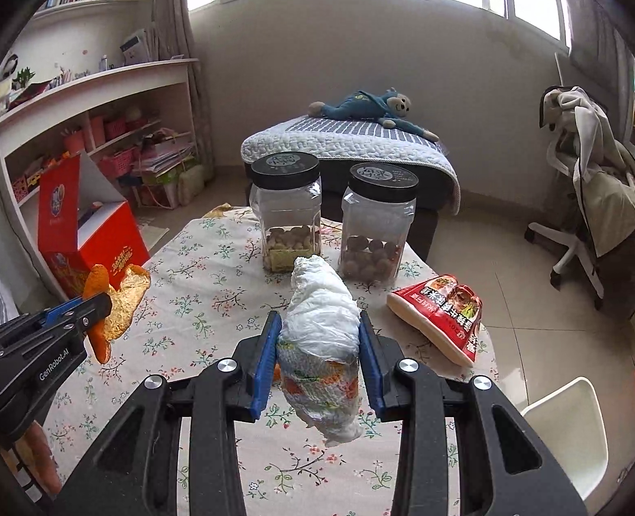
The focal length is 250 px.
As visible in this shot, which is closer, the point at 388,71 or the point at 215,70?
the point at 388,71

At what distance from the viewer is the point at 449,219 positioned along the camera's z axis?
102.0cm

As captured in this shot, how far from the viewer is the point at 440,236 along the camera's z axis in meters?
0.92

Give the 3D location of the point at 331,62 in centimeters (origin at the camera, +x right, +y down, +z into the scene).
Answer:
(5.9, -86.1, 85.6)

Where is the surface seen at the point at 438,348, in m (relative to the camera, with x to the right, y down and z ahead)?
(0.155, 0.116, 0.281)

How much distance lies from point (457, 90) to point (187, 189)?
1364mm

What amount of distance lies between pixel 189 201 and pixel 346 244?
1095mm

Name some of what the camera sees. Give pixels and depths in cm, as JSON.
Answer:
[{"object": "red snack packet", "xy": [442, 317], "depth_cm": 26.6}, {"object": "crumpled white tissue wad", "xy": [324, 341], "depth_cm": 9.5}, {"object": "peel", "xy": [116, 305], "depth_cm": 13.8}]

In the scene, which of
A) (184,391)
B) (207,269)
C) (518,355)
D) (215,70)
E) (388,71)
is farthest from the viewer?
(215,70)

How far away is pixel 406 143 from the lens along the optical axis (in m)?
0.55

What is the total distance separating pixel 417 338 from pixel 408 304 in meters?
0.05

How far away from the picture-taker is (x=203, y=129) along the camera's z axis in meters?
1.12

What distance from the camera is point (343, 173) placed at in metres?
0.58

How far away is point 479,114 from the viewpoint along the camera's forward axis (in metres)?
0.83

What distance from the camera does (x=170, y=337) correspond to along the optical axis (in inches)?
11.42

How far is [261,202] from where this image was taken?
314 mm

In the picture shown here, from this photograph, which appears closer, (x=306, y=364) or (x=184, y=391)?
(x=184, y=391)

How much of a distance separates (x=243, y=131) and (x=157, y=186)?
525mm
